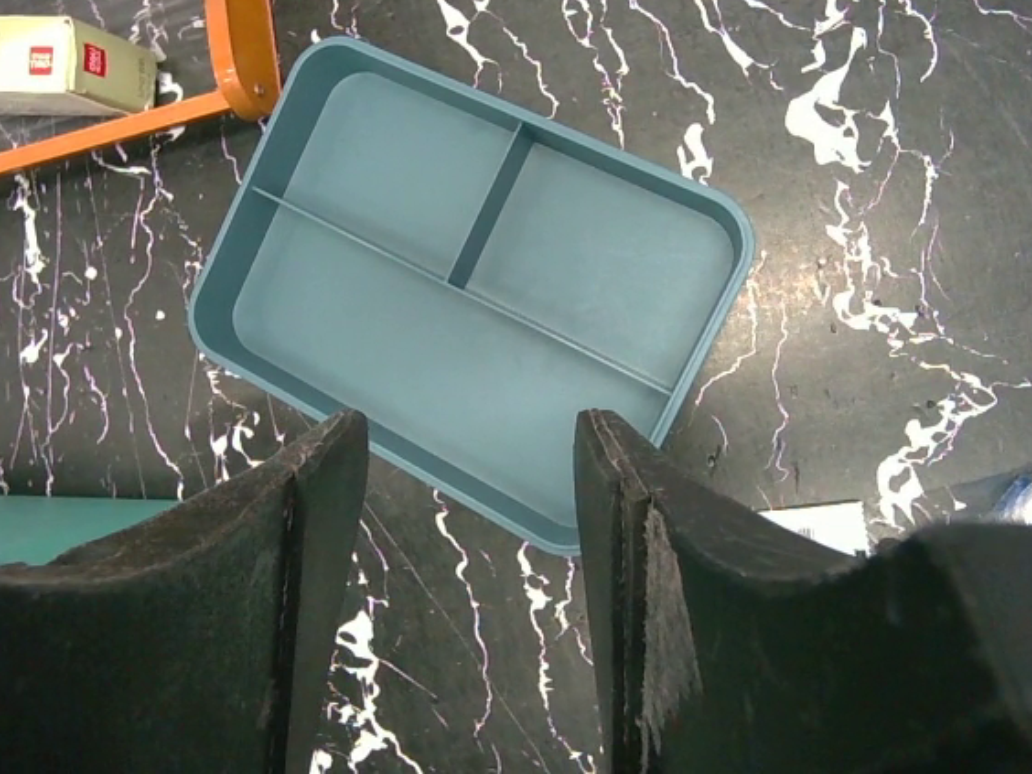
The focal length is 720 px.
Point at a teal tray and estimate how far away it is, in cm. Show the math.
Position in the image: (440, 262)
Endpoints: (379, 454), (546, 120)
Size in the image = √((546 - 379)² + (454 - 120)²) = 373 px
Actual size ≈ 15.7 cm
Depth = focal length × actual size / size in the image = 720 × 15.7 / 373 = 30.3 cm
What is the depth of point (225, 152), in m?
0.357
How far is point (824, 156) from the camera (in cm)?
29.3
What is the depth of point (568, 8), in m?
0.319
